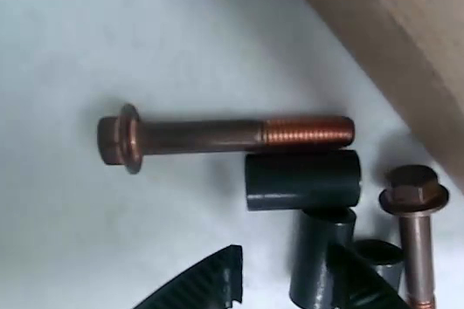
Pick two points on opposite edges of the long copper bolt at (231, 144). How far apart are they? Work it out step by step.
Physical size ≈ 6.6 cm
Opposite edges: (97, 137), (334, 150)
Size in pixels = √((334 − 97)² + (150 − 137)²) = 237 px
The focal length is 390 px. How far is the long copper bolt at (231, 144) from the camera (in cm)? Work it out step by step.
Distance = focal length × physical size ÷ size in pixels = 390 × 6.6 ÷ 237 = 10.9 cm
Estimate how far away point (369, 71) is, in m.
0.11
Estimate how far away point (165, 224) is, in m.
0.13
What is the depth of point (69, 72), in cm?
11.2
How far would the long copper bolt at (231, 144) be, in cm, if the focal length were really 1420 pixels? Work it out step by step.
Distance = focal length × physical size ÷ size in pixels = 1420 × 6.6 ÷ 237 = 39.5 cm
